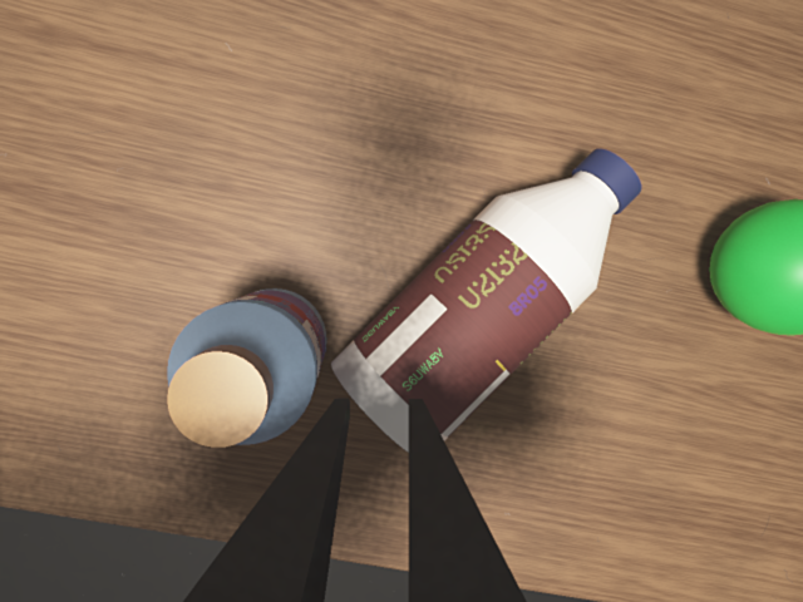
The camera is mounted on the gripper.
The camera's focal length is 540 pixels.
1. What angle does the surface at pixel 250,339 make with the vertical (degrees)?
31 degrees
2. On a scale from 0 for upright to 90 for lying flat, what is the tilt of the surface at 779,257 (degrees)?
41 degrees
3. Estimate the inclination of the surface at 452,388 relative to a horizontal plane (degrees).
16 degrees
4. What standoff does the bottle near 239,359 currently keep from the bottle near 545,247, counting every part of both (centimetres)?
0.4 cm
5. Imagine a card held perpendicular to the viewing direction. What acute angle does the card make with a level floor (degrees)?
7 degrees
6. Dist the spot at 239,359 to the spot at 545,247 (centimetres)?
13.2 cm
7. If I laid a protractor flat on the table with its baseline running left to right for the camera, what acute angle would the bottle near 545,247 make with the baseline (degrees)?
45 degrees
